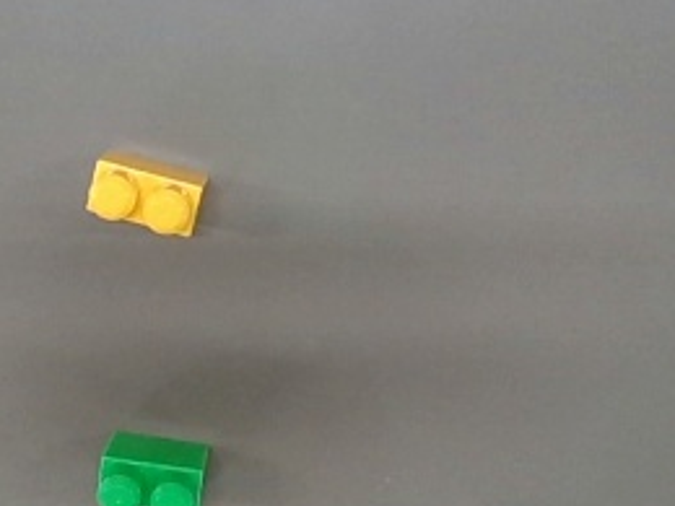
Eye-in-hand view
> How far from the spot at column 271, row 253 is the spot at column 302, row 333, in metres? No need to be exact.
It comes to 0.06 metres.
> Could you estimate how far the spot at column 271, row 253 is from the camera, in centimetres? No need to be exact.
About 62 centimetres from the camera.
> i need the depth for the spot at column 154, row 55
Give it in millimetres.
583 millimetres from the camera.
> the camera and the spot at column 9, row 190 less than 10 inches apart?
nope
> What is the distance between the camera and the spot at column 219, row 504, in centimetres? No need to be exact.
66 centimetres, roughly.
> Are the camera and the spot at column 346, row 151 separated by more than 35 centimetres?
yep
